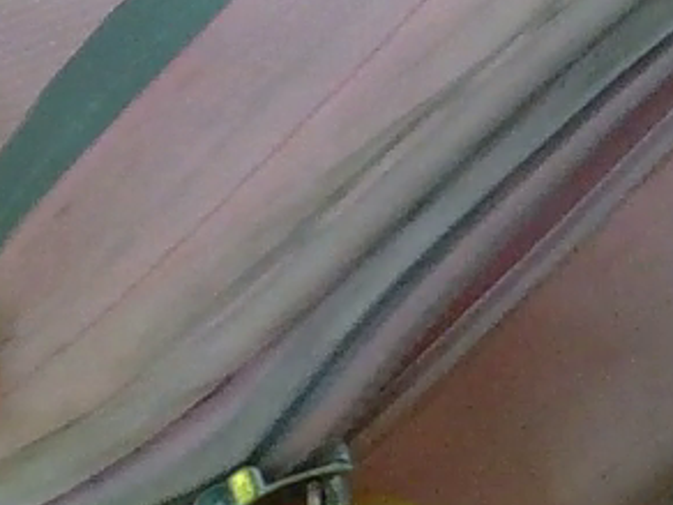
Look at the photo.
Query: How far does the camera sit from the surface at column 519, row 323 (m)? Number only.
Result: 0.102
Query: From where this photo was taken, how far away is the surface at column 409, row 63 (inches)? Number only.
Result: 4.0
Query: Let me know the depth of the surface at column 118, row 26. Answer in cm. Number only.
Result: 12.4
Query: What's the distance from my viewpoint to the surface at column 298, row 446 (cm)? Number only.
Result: 9.0
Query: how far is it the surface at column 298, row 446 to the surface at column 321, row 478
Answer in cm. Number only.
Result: 0.4
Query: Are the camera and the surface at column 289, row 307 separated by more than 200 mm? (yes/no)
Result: No
